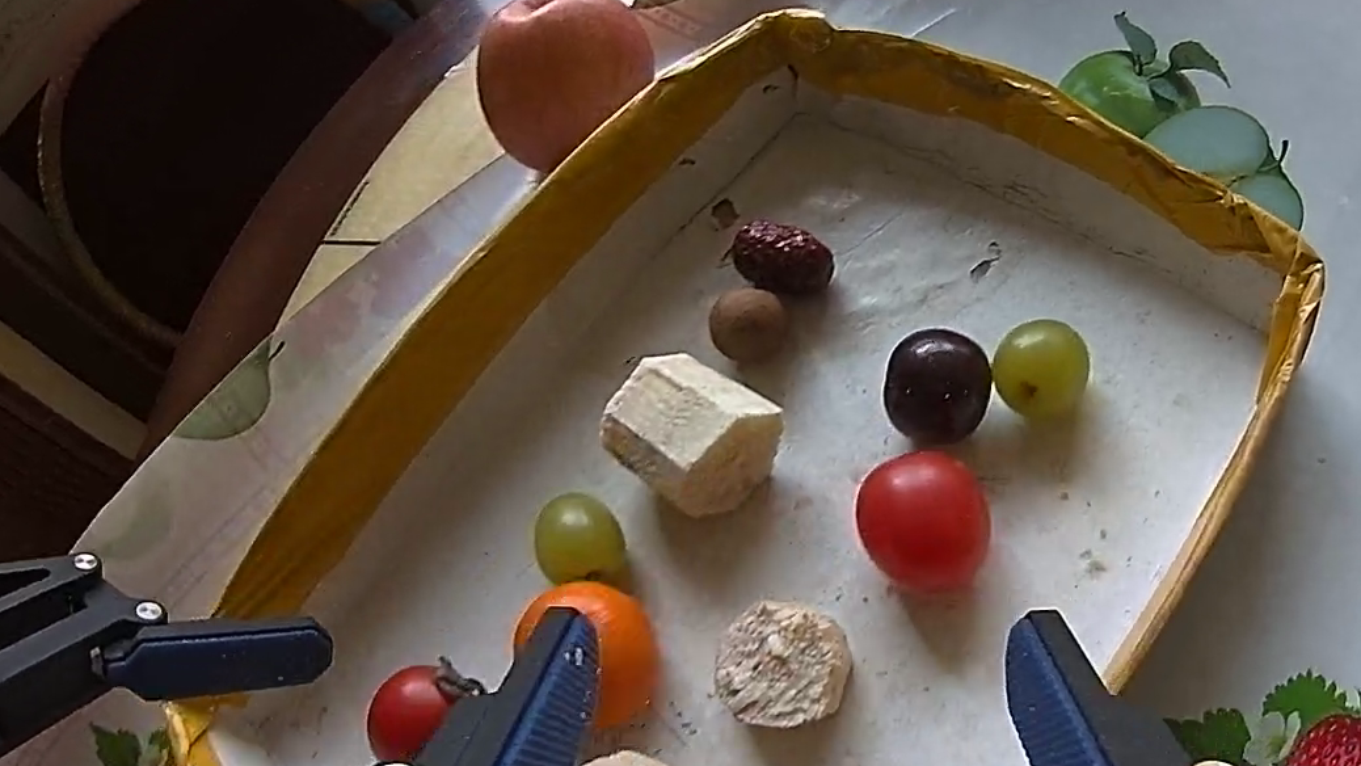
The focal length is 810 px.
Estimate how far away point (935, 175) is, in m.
0.24
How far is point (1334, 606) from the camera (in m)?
0.16
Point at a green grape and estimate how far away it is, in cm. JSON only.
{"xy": [576, 531], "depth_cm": 19.7}
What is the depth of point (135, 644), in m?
0.13
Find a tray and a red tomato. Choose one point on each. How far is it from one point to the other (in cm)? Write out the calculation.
Tray: at (969, 200), depth ~ 23.4 cm
Red tomato: at (918, 508), depth ~ 17.1 cm
Gap across the image ~ 8.8 cm
Depth gap = 23.4 - 17.1 = 6.3 cm
Total distance = sqrt(gap across the image**2 + depth gap**2) = sqrt(8.8**2 + 6.3**2) = 10.8 cm
